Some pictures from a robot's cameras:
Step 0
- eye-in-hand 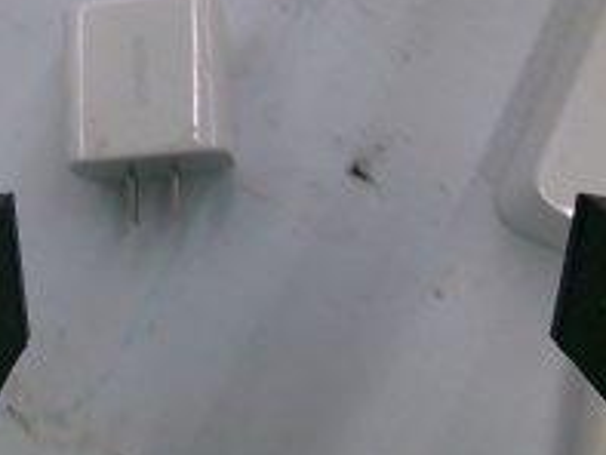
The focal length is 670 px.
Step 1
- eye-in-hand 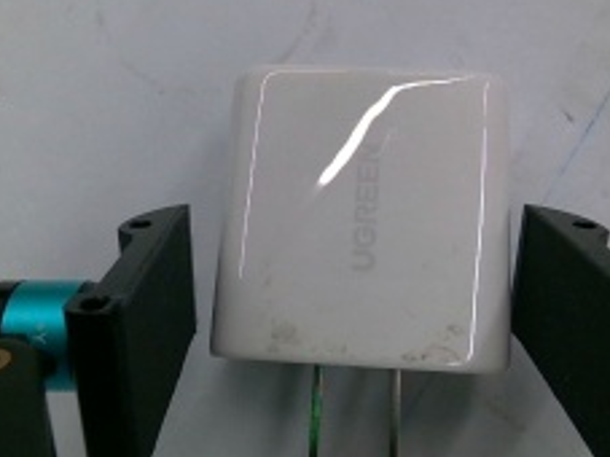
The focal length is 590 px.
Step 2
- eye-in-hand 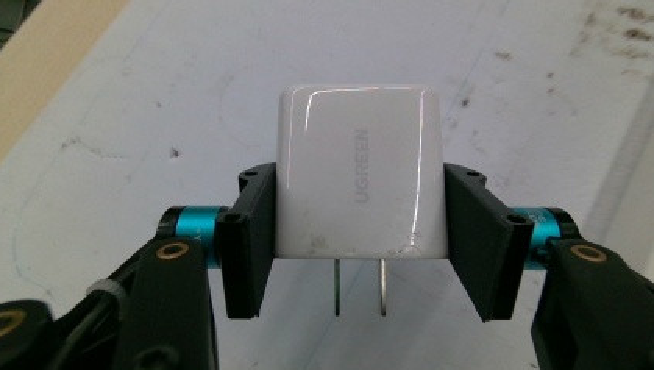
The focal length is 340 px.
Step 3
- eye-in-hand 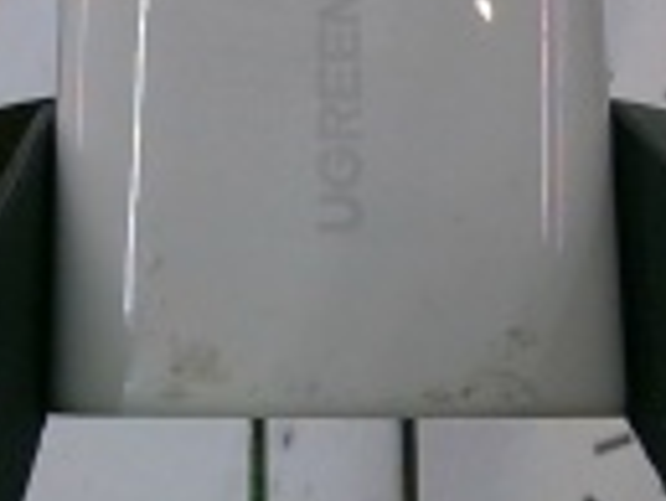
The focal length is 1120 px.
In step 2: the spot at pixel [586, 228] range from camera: 14.0 centimetres
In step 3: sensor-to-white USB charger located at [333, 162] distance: 8.6 centimetres
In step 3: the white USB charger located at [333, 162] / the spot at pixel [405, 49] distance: 1.1 centimetres
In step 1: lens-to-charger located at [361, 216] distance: 9.2 centimetres
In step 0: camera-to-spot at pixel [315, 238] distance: 20.2 centimetres
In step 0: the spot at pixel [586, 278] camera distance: 10.8 centimetres
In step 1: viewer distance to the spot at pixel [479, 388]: 10.9 centimetres
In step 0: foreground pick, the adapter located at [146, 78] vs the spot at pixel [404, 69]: the adapter located at [146, 78]
